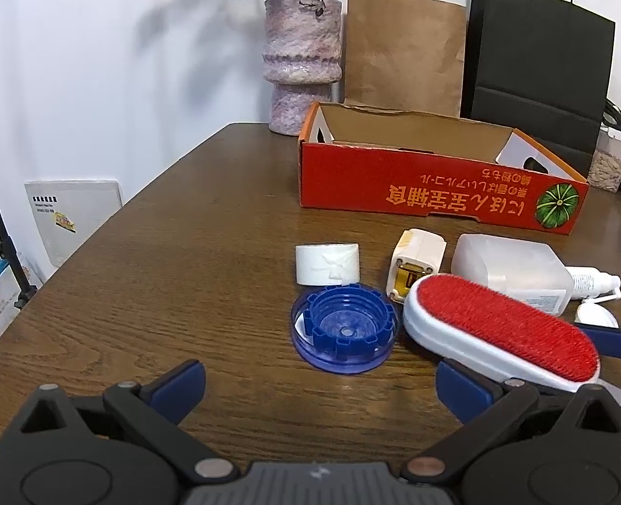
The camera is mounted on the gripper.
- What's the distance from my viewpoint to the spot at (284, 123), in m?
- 0.583 metres
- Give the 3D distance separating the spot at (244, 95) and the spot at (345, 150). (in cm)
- 44.4 centimetres
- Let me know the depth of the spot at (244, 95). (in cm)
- 67.4 centimetres
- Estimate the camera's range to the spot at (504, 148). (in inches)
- 20.3 inches
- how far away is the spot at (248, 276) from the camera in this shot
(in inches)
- 10.8 inches
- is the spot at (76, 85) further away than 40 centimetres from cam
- yes
